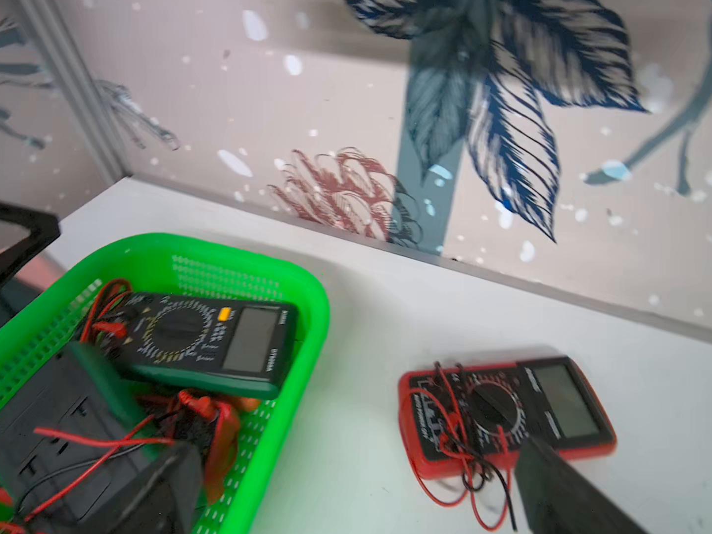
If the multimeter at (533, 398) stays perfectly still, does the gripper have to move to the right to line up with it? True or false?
true
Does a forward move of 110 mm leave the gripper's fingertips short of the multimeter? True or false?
true
